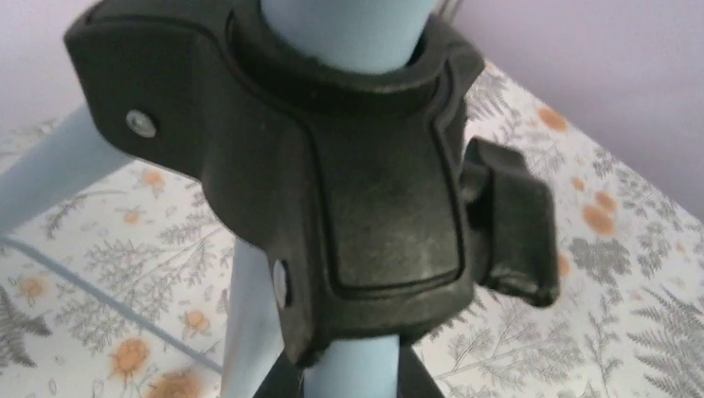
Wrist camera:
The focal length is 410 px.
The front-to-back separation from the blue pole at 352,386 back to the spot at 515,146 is 46.2 cm.
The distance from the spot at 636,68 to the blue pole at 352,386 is 66.6 cm.
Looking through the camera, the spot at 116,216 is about 30.8 cm away.
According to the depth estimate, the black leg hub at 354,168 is 5.8 cm from the camera.
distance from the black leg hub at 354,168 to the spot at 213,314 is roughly 26.4 cm
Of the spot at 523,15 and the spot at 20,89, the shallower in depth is the spot at 20,89.
